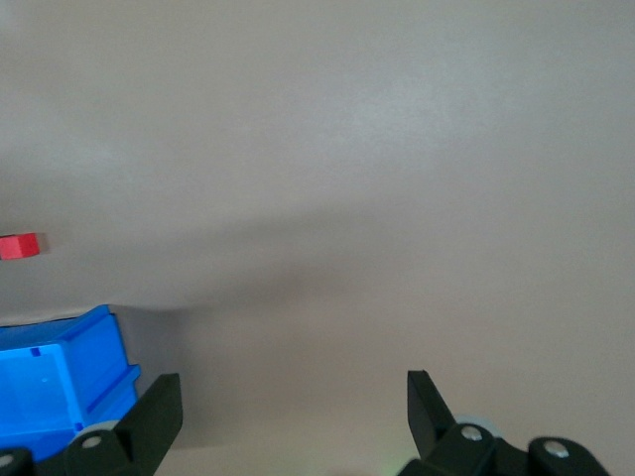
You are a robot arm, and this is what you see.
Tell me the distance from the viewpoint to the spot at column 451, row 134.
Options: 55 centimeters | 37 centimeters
55 centimeters

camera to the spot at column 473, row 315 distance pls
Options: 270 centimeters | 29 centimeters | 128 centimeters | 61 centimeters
61 centimeters

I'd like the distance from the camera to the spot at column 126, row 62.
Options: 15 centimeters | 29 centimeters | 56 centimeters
56 centimeters

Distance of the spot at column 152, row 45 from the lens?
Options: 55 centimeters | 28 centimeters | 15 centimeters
55 centimeters

